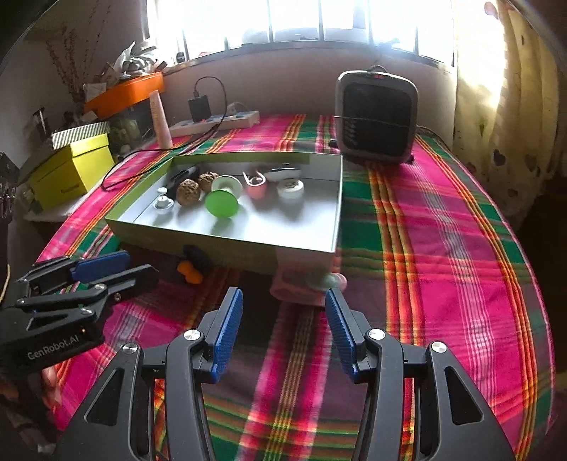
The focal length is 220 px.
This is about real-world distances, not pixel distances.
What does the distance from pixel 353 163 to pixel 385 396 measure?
0.293 meters

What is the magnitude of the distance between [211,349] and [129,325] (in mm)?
122

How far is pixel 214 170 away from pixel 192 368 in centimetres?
26.4

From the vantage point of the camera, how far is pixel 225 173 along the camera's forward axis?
10.98 inches

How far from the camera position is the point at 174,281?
0.168 metres

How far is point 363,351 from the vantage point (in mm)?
70

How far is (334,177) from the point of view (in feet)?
0.814

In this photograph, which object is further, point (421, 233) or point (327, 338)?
point (421, 233)

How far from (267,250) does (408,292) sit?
111 millimetres

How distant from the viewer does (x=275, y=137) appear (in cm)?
38.5

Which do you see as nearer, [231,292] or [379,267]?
[231,292]

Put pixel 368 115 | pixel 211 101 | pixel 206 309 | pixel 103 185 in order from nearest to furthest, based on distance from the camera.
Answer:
pixel 206 309 < pixel 368 115 < pixel 103 185 < pixel 211 101

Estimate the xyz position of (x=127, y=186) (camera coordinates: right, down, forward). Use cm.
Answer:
(-28.3, -9.4, 31.9)

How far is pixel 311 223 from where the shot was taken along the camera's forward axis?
0.661ft

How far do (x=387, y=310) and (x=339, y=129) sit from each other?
249mm

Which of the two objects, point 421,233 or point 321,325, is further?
point 421,233

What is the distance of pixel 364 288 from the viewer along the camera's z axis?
0.150m

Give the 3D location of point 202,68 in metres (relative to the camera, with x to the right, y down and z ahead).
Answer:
(-0.242, -0.521, 0.489)

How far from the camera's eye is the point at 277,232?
19.7cm

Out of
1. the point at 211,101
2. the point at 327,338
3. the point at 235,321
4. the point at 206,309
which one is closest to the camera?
the point at 235,321

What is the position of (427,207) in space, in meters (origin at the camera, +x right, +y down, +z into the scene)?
(0.169, -0.035, 0.211)

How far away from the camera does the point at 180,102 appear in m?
0.564

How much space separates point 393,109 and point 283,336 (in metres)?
0.287
